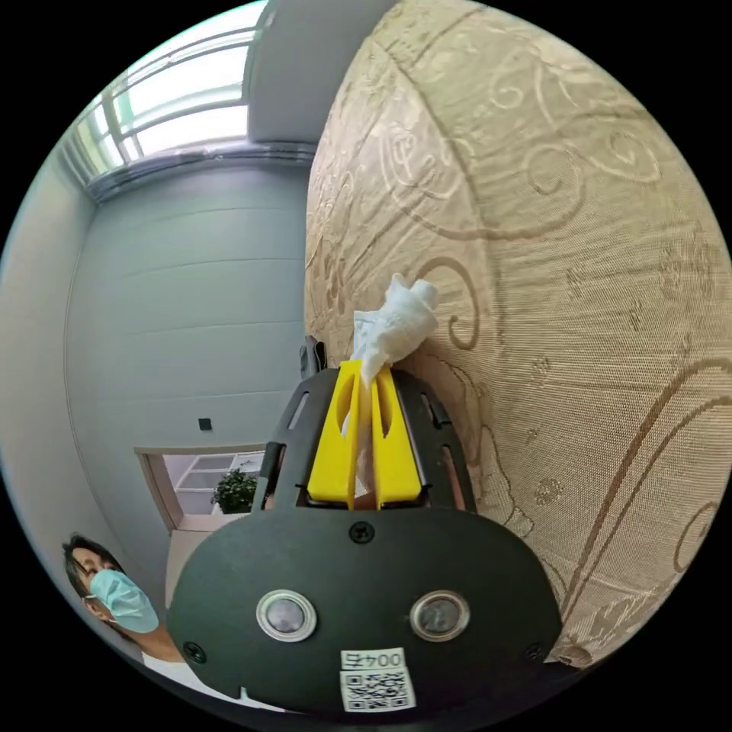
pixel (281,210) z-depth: 1.893 m
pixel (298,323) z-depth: 2.102 m
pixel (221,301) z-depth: 1.818 m
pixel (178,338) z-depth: 1.693 m
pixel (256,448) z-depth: 2.077 m
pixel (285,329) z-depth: 2.071 m
